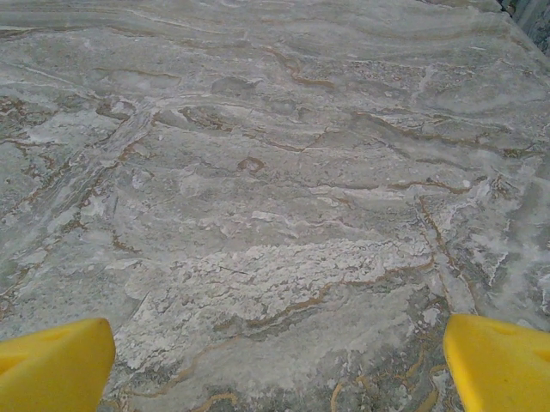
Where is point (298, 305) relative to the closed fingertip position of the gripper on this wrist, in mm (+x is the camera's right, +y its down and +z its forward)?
(9, 9, 55)

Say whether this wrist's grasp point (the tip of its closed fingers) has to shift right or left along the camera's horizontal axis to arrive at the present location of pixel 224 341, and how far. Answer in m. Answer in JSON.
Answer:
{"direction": "left", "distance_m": 0.022}

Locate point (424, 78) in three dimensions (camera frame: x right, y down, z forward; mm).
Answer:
(112, -96, 251)

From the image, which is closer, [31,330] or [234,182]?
[31,330]

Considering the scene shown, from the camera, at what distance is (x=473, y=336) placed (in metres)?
0.08

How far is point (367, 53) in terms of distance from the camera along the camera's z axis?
269 mm

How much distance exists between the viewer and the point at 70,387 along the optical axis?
0.08m

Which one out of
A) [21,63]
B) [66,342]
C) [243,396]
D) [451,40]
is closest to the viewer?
[66,342]

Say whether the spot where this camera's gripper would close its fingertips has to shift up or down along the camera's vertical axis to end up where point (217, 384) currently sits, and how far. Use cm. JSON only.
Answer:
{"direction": "down", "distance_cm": 3.4}

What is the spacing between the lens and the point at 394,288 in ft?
0.51

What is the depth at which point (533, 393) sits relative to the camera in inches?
2.52

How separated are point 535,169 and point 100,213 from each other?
25.1 cm

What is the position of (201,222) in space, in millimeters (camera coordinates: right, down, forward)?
(-38, 8, 173)

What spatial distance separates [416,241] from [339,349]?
0.224 ft

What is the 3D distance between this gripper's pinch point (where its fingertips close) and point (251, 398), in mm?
52

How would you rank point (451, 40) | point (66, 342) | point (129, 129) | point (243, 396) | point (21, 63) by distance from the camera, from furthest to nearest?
1. point (451, 40)
2. point (21, 63)
3. point (129, 129)
4. point (243, 396)
5. point (66, 342)

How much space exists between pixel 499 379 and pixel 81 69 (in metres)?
0.30

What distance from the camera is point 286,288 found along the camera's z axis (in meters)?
0.15

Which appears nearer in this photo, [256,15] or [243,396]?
[243,396]

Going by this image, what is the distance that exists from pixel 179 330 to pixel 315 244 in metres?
0.07

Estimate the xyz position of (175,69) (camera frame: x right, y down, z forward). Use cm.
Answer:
(-7.6, -10.3, 25.2)

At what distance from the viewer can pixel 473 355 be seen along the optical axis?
3.23 inches

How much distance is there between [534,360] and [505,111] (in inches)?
8.64

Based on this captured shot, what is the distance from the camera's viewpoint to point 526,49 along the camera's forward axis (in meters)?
0.28

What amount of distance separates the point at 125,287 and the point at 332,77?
0.649 feet

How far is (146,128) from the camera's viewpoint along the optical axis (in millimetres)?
213
